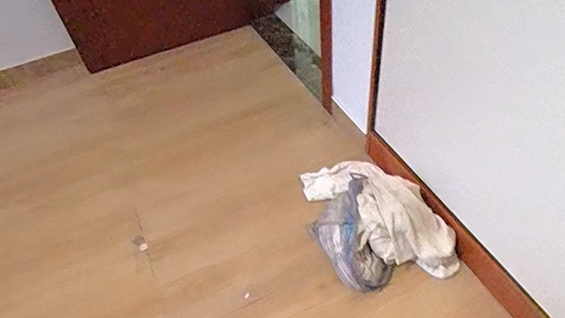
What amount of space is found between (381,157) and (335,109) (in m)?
0.33

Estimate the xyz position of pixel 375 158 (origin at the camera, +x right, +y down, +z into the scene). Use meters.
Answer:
(0.332, -0.003, 1.457)

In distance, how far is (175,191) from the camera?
59.18 inches

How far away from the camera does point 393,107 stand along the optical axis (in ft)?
4.19

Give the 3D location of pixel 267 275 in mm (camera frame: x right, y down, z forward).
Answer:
(-44, 349, 1226)

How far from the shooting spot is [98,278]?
3.952 feet

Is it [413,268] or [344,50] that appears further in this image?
[344,50]

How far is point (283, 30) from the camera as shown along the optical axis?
2.33 metres

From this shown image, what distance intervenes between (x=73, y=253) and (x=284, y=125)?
90.4 cm

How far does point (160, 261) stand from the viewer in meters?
1.26

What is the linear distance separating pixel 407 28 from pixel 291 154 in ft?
2.28

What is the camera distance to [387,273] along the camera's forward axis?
1.16m

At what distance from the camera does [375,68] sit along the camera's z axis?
1243 millimetres

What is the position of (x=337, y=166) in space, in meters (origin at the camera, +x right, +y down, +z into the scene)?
(0.200, 0.029, 1.480)

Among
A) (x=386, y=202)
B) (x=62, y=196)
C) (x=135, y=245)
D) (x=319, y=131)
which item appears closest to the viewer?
(x=386, y=202)

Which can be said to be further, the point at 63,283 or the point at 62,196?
the point at 62,196

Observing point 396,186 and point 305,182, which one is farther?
point 305,182

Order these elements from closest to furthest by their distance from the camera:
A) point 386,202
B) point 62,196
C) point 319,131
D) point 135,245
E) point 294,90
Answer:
point 386,202 → point 135,245 → point 62,196 → point 319,131 → point 294,90

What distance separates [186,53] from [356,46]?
3.456 feet

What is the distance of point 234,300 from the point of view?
116.5 cm

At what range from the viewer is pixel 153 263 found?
1.25 meters

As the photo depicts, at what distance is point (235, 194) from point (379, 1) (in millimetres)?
821

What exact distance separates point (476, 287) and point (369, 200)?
374 millimetres
